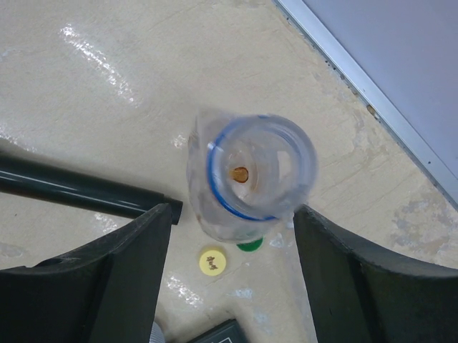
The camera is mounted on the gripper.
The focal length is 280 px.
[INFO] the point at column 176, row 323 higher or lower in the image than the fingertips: lower
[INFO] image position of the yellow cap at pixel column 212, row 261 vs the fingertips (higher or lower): lower
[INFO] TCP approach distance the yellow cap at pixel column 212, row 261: 4cm
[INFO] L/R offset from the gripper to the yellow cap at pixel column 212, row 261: left by 2cm
